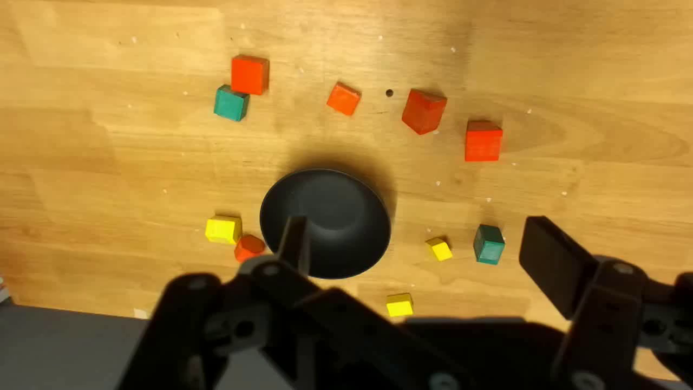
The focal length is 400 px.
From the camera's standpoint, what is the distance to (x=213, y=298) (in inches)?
3.95

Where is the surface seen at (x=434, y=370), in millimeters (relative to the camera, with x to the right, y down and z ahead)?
(15, 31, 70)

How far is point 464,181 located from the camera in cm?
52.7

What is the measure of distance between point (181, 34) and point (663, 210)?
2.114 ft

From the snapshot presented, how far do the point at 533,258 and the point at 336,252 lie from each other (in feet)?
1.428

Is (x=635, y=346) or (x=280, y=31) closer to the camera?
(x=635, y=346)

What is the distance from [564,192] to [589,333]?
19.52 inches

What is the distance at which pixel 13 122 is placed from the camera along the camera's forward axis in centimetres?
56.2

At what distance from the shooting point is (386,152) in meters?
0.519

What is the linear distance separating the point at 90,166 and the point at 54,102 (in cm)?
9.7

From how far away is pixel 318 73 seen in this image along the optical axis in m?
0.480

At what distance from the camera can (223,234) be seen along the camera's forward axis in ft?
1.870

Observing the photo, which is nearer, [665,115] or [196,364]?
[196,364]

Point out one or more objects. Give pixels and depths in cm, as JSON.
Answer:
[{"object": "wedge-like block", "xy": [424, 111], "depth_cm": 45.2}, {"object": "small yellow block", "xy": [439, 250], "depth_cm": 56.1}, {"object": "cube", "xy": [248, 75], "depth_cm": 46.3}, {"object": "green block", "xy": [230, 104], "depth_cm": 48.6}, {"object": "red-orange block", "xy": [248, 247], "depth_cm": 58.7}]

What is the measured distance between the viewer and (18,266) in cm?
70.5

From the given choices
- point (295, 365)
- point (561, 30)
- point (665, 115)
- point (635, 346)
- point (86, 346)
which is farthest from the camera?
point (86, 346)

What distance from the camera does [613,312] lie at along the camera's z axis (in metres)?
0.090

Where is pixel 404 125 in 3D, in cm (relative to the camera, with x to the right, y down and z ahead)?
(7.1, -9.0, 49.9)
